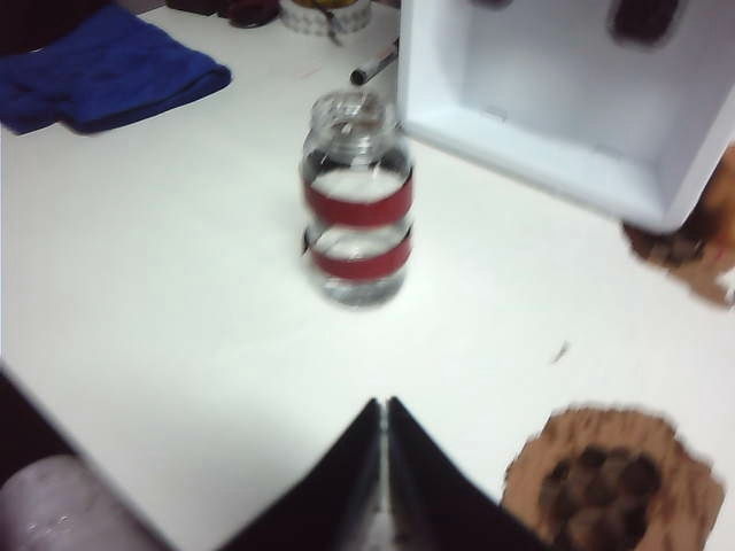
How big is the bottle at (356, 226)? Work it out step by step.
Actual size: about 13.0 cm
Edges: (356, 91), (356, 305)
Size in pixels = 305 - 91 = 214 px
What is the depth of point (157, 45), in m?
0.566
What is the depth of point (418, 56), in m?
0.429
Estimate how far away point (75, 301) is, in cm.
34.2
